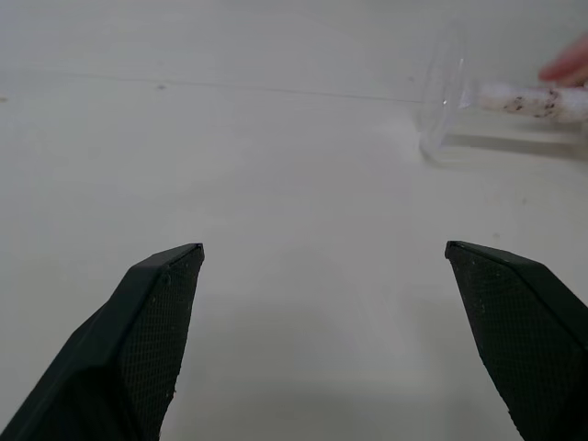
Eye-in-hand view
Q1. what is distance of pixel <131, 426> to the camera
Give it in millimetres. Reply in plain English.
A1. Pixel <131, 426> sits 61 millimetres from the camera.

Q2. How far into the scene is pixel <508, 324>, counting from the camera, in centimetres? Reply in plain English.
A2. The z-distance from the camera to pixel <508, 324> is 7.5 centimetres.

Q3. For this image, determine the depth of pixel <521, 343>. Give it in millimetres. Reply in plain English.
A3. The camera is separated from pixel <521, 343> by 71 millimetres.

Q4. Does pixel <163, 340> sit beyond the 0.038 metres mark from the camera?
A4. yes

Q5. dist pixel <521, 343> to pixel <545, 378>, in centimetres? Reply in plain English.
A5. Measured point to point, pixel <521, 343> and pixel <545, 378> are 0.8 centimetres apart.

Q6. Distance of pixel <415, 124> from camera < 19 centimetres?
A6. no

